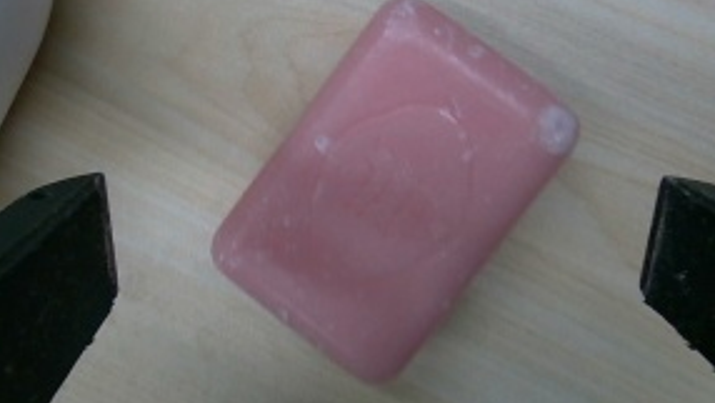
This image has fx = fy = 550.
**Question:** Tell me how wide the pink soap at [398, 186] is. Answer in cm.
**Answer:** 5.1

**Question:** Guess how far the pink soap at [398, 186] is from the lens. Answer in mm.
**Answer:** 118

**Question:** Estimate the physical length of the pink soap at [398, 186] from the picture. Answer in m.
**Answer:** 0.075

